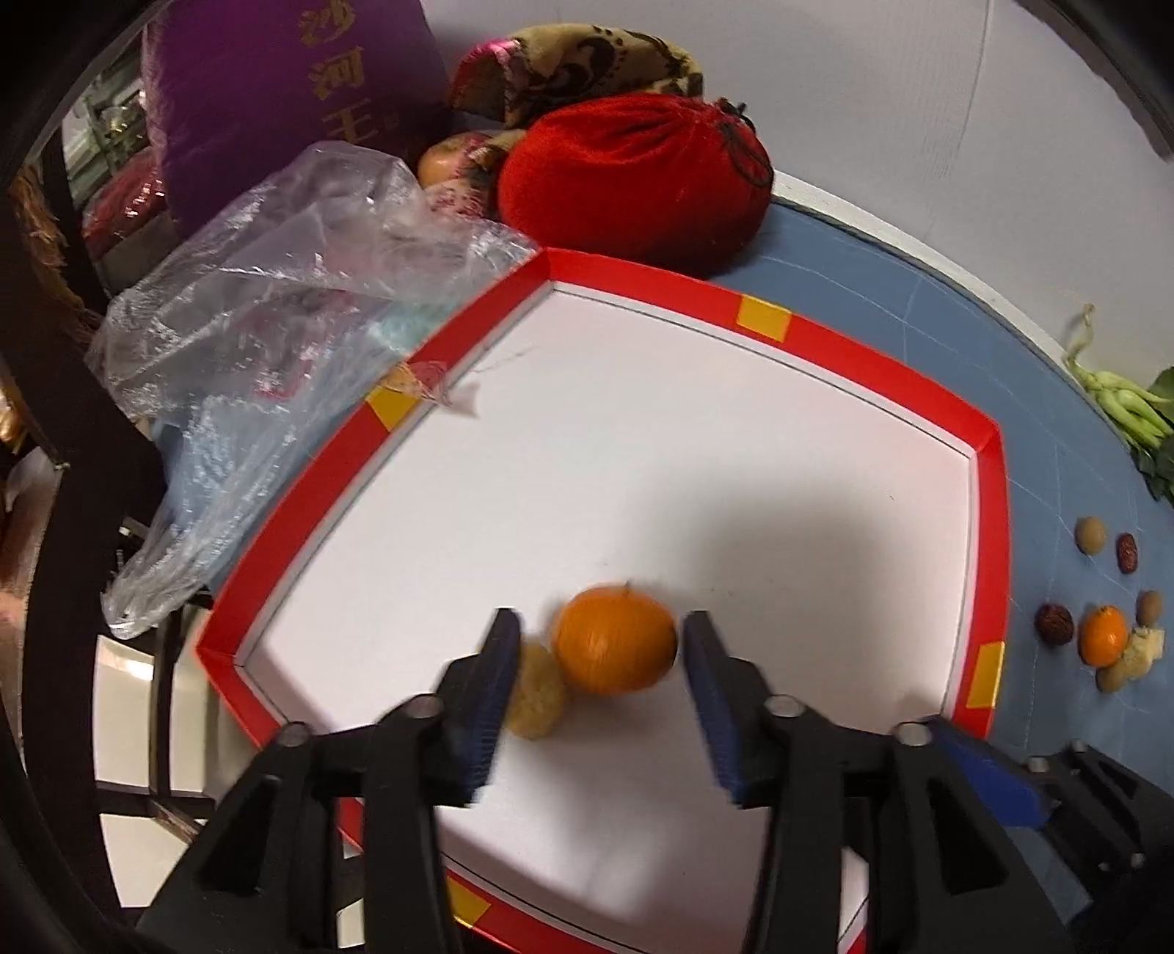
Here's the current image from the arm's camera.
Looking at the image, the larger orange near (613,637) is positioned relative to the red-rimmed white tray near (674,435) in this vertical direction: down.
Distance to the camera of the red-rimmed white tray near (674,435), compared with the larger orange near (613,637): farther.
